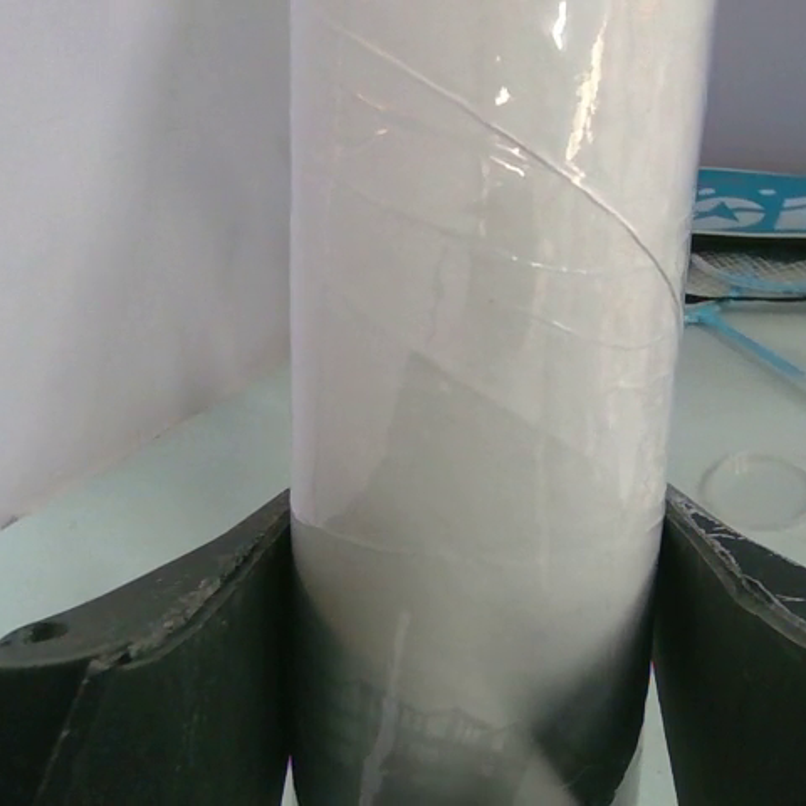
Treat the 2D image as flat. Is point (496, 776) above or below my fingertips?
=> below
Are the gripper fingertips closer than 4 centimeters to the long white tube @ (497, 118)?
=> no
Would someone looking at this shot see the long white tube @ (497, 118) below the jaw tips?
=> no
